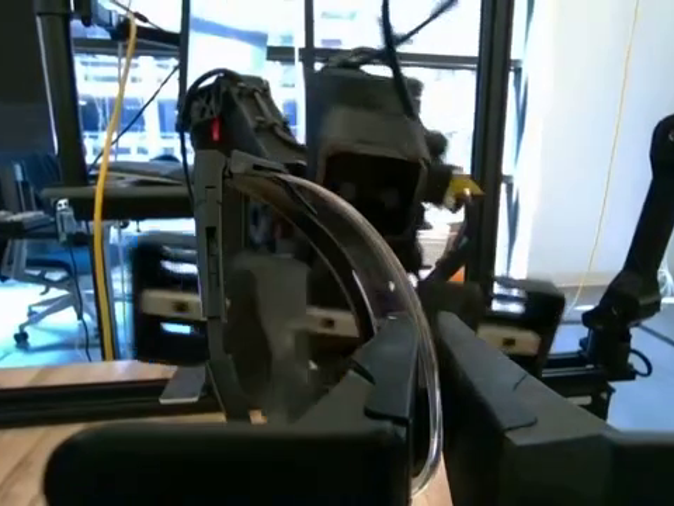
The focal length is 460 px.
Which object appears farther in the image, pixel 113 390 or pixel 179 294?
pixel 113 390

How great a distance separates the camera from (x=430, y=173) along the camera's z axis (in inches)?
7.78

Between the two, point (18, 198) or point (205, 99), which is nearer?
point (205, 99)

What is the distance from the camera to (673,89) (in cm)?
302.5

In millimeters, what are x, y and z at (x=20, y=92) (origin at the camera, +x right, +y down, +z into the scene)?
(-2061, -1049, 3087)

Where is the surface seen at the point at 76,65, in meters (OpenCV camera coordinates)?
(-0.524, -0.378, 0.948)

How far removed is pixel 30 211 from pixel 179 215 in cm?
139.9

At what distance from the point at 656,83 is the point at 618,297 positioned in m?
3.21

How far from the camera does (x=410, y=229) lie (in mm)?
208

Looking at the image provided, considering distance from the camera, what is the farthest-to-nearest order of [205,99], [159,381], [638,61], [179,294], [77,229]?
1. [638,61]
2. [77,229]
3. [159,381]
4. [205,99]
5. [179,294]

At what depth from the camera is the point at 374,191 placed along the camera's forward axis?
201 mm

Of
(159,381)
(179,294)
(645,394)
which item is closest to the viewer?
(179,294)

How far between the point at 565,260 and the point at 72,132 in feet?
10.42

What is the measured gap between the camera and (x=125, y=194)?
0.92 m

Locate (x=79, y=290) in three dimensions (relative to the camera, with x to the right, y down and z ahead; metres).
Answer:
(-1.589, 0.231, 2.899)

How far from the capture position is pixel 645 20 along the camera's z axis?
293.3 centimetres

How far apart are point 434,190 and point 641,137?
11.947 feet

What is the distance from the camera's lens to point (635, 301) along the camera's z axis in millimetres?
652

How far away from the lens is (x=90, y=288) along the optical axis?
2920 mm

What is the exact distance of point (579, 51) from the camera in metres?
2.94

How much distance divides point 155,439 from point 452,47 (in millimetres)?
3636

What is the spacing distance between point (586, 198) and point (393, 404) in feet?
11.66

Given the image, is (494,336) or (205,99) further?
(205,99)
